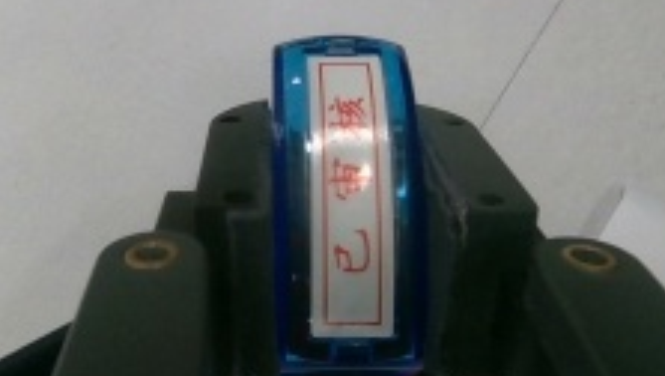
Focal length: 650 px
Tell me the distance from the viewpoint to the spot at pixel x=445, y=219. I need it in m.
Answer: around 0.09 m
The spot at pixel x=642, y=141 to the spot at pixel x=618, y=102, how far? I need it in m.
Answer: around 0.01 m
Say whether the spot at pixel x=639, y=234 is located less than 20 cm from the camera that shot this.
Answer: yes
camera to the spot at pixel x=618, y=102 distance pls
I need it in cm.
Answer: around 16 cm
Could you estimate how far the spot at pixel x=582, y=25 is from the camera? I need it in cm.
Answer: around 17 cm
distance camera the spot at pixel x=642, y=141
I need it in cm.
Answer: around 16 cm
